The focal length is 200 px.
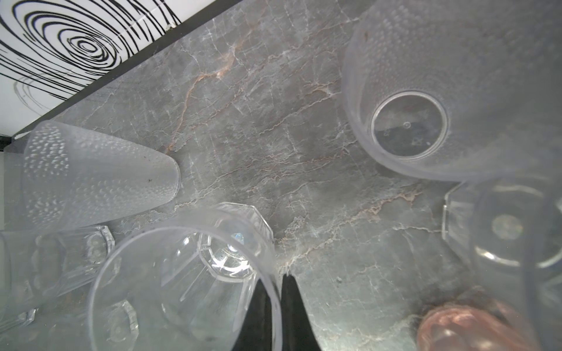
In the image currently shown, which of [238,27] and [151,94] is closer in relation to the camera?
[238,27]

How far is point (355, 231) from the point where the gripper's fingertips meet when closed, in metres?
0.08

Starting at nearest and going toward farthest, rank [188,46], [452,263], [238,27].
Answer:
[452,263], [238,27], [188,46]

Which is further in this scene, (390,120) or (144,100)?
(144,100)

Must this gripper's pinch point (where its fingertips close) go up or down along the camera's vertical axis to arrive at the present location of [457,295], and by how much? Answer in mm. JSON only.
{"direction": "down", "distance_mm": 21}

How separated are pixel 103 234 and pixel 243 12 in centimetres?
32.1

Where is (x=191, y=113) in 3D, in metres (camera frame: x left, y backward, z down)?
(0.093, -0.220, -0.064)

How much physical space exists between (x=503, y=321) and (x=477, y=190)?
7.2cm

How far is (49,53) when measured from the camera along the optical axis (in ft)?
0.94

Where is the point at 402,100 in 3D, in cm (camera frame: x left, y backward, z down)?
(-9.0, -13.9, -4.9)

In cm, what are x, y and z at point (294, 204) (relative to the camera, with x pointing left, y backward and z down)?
(-1.7, -16.9, 2.4)

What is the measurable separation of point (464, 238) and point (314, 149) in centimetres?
11.1

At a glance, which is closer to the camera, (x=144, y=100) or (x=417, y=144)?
(x=417, y=144)

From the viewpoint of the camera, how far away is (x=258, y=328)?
0.06 metres

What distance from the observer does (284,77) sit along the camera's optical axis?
0.579 ft

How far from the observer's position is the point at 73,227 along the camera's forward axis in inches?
5.90

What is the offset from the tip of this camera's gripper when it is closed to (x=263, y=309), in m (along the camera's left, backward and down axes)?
(0.003, 0.023, -0.005)

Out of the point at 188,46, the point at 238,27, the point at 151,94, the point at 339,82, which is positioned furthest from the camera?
the point at 151,94

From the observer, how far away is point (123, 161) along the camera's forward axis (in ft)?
0.54

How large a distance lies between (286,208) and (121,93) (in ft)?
0.91

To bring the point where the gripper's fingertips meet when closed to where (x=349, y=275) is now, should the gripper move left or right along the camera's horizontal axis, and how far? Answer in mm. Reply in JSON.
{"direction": "right", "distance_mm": 58}

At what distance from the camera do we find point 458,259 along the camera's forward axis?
124mm

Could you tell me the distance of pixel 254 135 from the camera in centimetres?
18.6

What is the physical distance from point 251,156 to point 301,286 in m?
0.12

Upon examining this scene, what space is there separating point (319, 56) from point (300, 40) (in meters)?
0.02

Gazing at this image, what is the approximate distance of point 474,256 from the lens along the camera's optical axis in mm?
121

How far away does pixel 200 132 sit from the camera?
0.701ft
